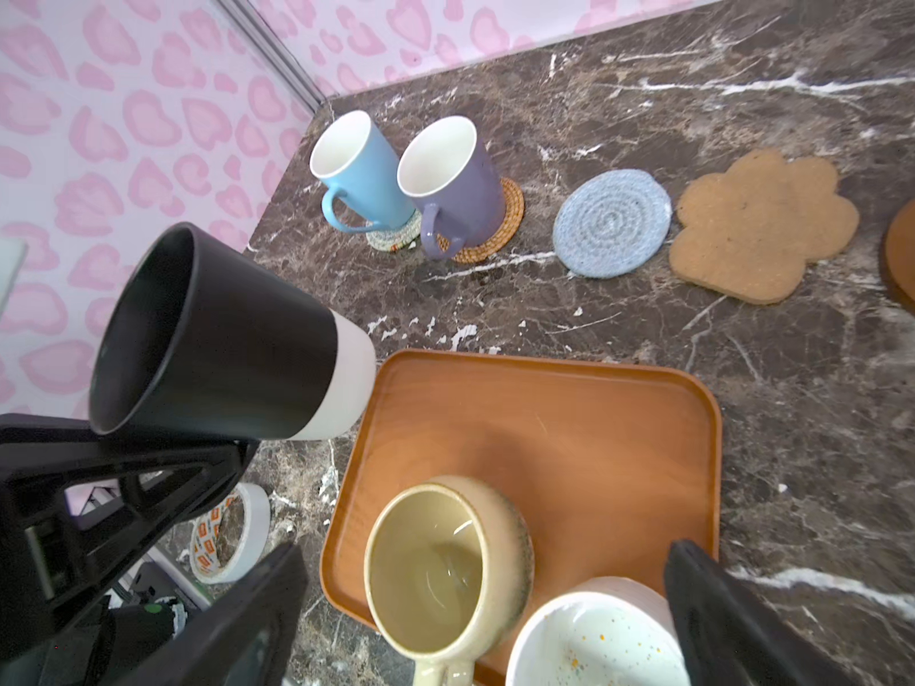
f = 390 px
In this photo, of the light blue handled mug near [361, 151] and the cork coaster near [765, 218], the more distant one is the light blue handled mug.
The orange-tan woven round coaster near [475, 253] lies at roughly 414 millimetres from the camera.
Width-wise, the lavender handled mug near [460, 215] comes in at 83 millimetres.
